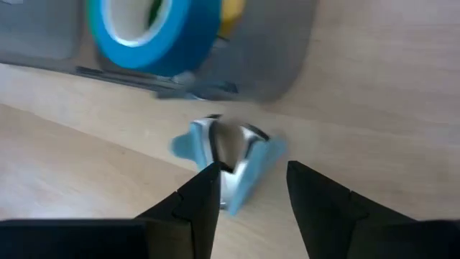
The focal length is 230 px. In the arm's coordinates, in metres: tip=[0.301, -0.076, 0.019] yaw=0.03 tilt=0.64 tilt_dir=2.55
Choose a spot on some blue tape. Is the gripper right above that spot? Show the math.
Blue tape: pixel (173, 54)
Where the gripper would land: (273, 162)
Gap right in the image ≈ -0.027 m
Gap up in the image ≈ 0.053 m
Image right, in the arm's axes = (cos(yaw), sin(yaw)) = (cos(0.03), sin(0.03)) = (1.000, 0.030)
Image up, in the arm's axes = (-sin(yaw), cos(yaw)) = (-0.030, 1.000)
Move = gap right × image right + gap up × image up = -0.027 × (1.000, 0.030) + 0.053 × (-0.030, 1.000) = (-0.029, 0.052) m
Target = tip + move = (0.301, -0.076) + (-0.029, 0.052) = (0.272, -0.024) m
Length of the move = √((-0.029)² + 0.052²) = 0.060 m
Lined up (within 0.02 m)? 0.060 ≥ 0.02, so no
